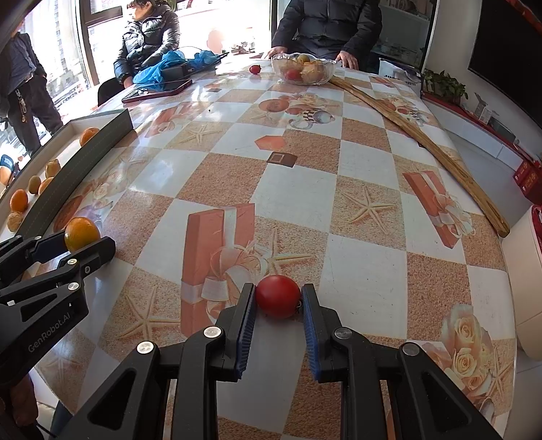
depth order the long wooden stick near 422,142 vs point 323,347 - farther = the long wooden stick near 422,142
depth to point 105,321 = 11 centimeters
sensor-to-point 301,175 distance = 19 centimeters
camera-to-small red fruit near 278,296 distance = 11 centimeters
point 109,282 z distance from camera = 13 centimeters
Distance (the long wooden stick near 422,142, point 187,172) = 28 centimeters
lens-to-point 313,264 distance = 14 centimeters
